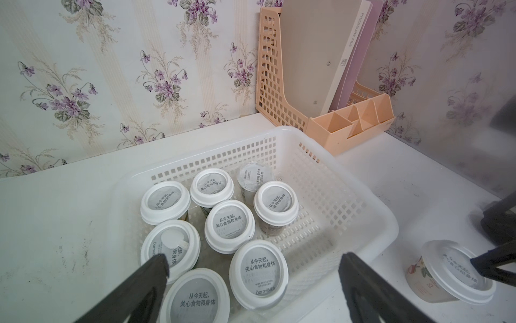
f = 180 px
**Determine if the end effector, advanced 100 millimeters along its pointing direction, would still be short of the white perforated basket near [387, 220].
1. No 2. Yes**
2. Yes

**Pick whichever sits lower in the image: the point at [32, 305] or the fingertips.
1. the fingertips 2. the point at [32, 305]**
2. the point at [32, 305]

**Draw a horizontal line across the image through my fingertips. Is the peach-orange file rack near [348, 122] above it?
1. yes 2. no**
1. yes

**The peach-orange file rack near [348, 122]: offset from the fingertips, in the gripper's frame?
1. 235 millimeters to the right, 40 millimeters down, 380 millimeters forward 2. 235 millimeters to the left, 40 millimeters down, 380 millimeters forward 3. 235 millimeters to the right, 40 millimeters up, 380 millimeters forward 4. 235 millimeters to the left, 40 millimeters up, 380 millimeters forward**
1. 235 millimeters to the right, 40 millimeters down, 380 millimeters forward

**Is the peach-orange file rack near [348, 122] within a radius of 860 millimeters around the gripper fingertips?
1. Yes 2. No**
1. Yes

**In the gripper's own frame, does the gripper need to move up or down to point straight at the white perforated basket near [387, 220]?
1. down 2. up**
1. down

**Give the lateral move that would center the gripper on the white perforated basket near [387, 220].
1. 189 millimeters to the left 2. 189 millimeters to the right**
2. 189 millimeters to the right

